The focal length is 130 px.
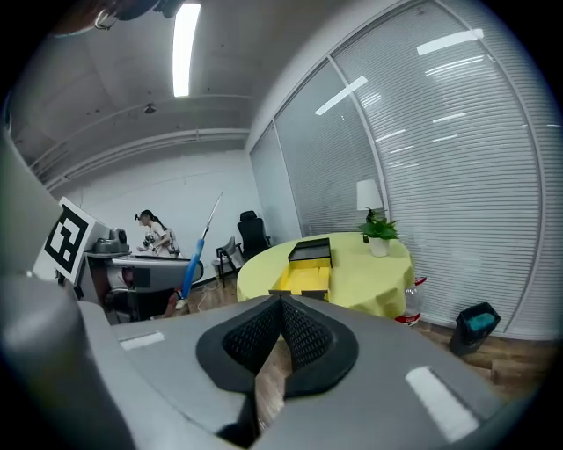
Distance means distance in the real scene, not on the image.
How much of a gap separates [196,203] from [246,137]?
1634mm

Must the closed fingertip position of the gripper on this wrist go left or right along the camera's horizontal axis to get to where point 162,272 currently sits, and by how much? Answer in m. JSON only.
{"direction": "left", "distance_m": 0.120}

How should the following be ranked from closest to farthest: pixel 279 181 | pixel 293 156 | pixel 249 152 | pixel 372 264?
pixel 372 264, pixel 293 156, pixel 279 181, pixel 249 152

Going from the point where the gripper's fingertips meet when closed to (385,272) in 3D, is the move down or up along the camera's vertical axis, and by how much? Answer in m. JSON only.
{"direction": "down", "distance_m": 0.118}

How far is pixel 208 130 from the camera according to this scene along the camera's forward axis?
181.3 cm

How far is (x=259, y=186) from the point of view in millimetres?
2476

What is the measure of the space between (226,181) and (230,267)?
1.718m

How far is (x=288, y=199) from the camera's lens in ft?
5.885

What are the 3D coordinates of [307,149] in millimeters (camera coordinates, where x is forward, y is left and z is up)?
(1294, -278, 824)

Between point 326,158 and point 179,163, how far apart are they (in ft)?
8.652

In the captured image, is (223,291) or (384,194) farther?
(223,291)

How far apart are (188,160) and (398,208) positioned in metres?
3.198

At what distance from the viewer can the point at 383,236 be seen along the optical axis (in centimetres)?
47.7

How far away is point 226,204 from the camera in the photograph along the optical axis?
2.486 m

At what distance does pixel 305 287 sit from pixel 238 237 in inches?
92.19

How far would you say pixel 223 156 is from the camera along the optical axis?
2437mm

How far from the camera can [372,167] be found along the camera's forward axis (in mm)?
821

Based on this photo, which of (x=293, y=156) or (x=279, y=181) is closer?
(x=293, y=156)

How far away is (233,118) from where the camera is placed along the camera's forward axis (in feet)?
7.515

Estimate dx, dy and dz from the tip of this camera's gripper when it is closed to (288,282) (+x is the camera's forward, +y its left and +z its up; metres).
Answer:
(0.423, -0.038, -0.180)

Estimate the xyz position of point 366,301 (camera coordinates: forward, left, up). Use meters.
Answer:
(0.314, -0.244, -0.214)

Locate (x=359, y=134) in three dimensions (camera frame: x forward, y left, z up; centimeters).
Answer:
(81.3, -59.8, 71.3)

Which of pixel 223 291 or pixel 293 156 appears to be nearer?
pixel 293 156

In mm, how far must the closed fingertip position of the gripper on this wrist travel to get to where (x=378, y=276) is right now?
477

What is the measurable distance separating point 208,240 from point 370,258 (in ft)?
8.395

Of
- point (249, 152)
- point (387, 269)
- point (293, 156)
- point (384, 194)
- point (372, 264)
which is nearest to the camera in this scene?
point (387, 269)

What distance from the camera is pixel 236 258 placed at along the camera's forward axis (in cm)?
258.3
